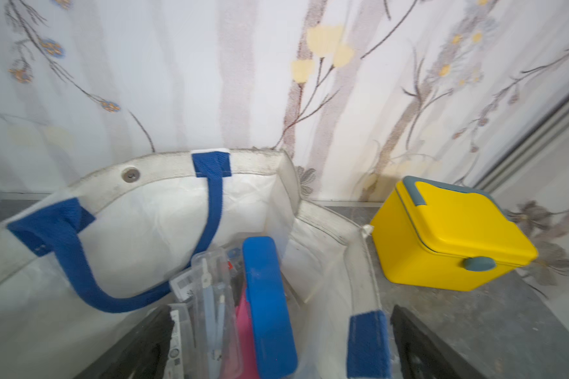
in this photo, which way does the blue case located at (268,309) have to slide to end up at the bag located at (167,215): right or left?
Left.
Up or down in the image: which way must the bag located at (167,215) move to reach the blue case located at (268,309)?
Down.
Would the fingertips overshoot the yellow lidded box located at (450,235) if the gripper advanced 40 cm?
Yes.
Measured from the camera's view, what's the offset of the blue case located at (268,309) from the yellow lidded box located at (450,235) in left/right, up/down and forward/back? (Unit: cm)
Left by 27.6 cm, then down by 7.2 cm, then back by 6.9 cm.
